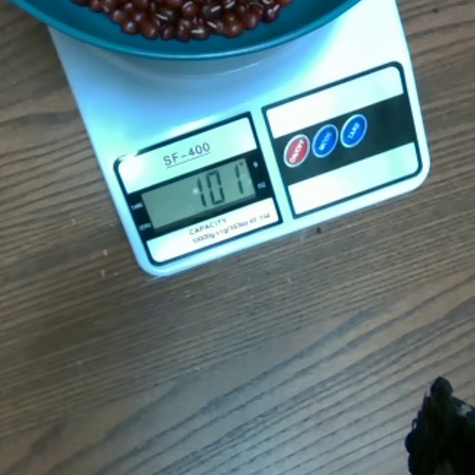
Which way should I jog the tool to line it up with the scale near column 252, row 144, left or right? Answer in a sentence. With the gripper as reference, the scale near column 252, row 144 sits to the right.
Going 9 centimetres along the direction the fingers point: short of the scale near column 252, row 144 still? Answer yes or no. Yes.
Would you say the end effector should go up or down, in its camera view, to point directly at the scale near column 252, row 144? Answer in a sentence. In the wrist camera image, pointing straight at the scale near column 252, row 144 requires the gripper to move up.
